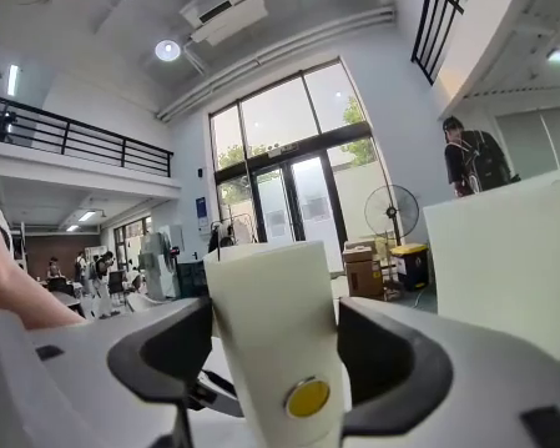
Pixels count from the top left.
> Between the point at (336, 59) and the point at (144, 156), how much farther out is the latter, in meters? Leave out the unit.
0.48
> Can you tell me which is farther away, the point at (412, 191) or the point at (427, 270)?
point at (412, 191)
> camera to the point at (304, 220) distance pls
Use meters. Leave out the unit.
3.53
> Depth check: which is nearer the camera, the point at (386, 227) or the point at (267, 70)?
point at (386, 227)
